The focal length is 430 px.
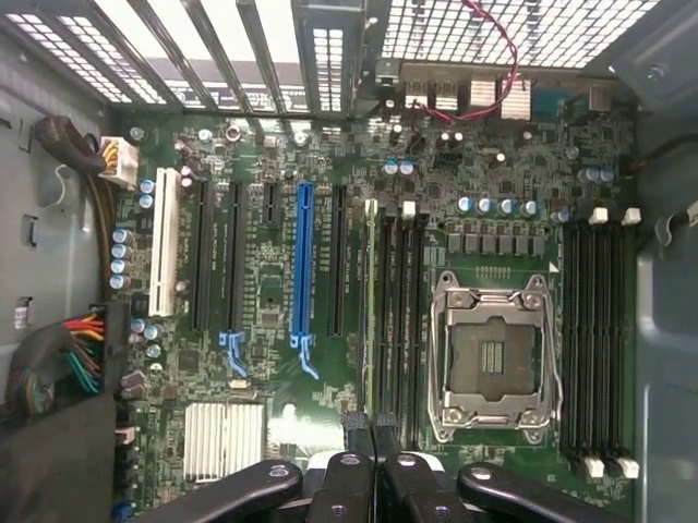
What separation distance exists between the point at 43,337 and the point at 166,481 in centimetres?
11.6

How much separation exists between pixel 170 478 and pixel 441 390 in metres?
0.17

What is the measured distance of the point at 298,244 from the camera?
25.4cm

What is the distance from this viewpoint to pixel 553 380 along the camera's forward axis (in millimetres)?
260

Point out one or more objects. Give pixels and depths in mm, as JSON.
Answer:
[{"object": "ram", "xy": [370, 315], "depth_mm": 258}, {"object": "empty CPU socket", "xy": [488, 355], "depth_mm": 259}]

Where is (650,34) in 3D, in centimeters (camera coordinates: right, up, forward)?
(13.8, 10.6, 19.4)

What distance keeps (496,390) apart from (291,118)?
0.21 m

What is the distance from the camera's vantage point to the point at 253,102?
24.8cm

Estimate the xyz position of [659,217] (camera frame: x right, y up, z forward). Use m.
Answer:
(0.184, 0.029, 0.251)

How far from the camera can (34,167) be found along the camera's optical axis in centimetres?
20.1

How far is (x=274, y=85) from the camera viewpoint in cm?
22.4

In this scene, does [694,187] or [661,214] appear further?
[661,214]

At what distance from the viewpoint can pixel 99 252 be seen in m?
0.26

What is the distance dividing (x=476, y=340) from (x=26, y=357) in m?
0.23

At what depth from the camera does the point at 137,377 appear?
0.827ft

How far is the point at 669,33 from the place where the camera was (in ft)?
0.61

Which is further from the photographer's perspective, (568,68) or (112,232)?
(112,232)
